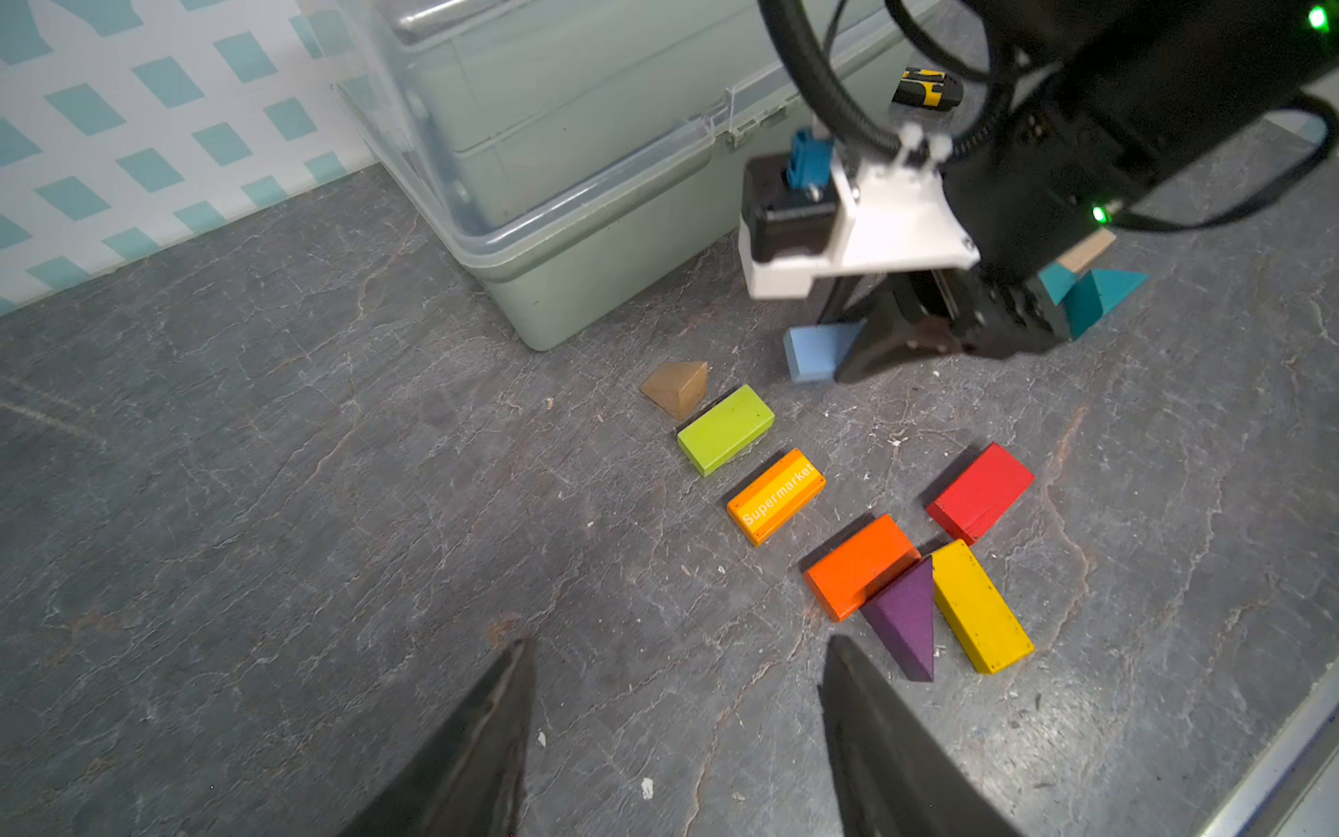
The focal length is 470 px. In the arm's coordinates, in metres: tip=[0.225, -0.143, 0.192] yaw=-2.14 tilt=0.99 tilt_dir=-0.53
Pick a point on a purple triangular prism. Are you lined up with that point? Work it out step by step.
Purple triangular prism: pixel (899, 612)
Where the gripper would land if lowered straight down: (695, 685)
Gap right in the picture: about 0.107 m
Gap up in the picture: about 0.030 m
Picture right, in the arm's axes = (cos(yaw), sin(yaw)) = (cos(-2.14), sin(-2.14)) = (-0.539, -0.842)
Picture up, in the arm's axes = (-sin(yaw), cos(yaw)) = (0.842, -0.539)
Move = gap right * picture right + gap up * picture up = 0.107 * (-0.539, -0.842) + 0.030 * (0.842, -0.539) = (-0.032, -0.106) m
New position = tip + move = (0.225, -0.143) + (-0.032, -0.106) = (0.193, -0.249) m
Length of the move = sqrt((-0.032)^2 + (-0.106)^2) = 0.111 m
Lined up (within 0.02 m)? 0.111 >= 0.02, so no
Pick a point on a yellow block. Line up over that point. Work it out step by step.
Yellow block: pixel (987, 629)
Where the gripper would land if lowered straight down: (695, 685)
Gap right in the picture: about 0.156 m
Gap up in the picture: about 0.023 m
Picture right, in the arm's axes = (cos(yaw), sin(yaw)) = (cos(-2.14), sin(-2.14)) = (-0.539, -0.842)
Picture up, in the arm's axes = (-sin(yaw), cos(yaw)) = (0.842, -0.539)
Move = gap right * picture right + gap up * picture up = 0.156 * (-0.539, -0.842) + 0.023 * (0.842, -0.539) = (-0.065, -0.144) m
New position = tip + move = (0.225, -0.143) + (-0.065, -0.144) = (0.160, -0.287) m
Length of the move = sqrt((-0.065)^2 + (-0.144)^2) = 0.158 m
Already lined up (within 0.02 m)? 0.158 >= 0.02, so no
